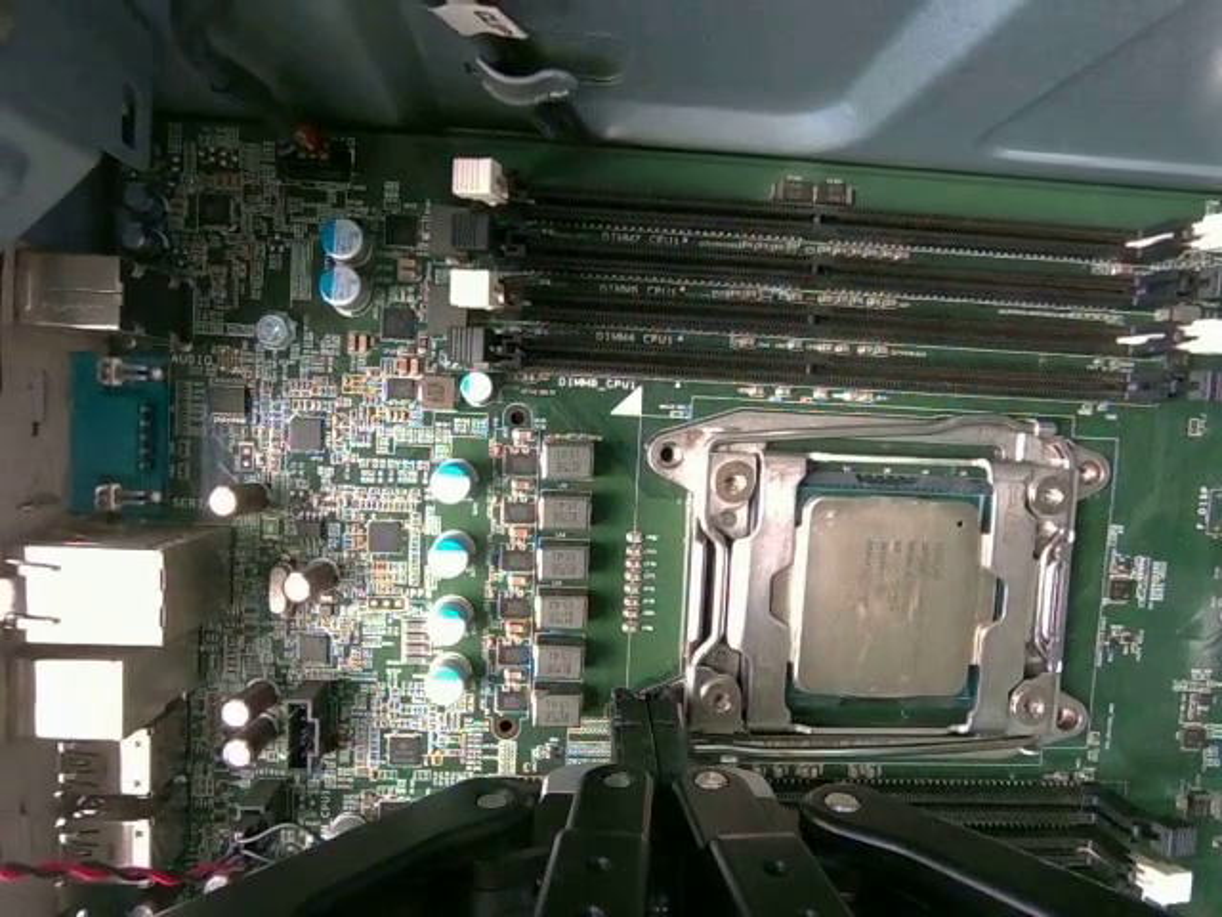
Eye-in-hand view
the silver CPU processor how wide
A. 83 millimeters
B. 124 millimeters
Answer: A. 83 millimeters
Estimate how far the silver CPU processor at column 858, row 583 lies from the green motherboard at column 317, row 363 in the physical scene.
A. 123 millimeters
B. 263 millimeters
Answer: A. 123 millimeters
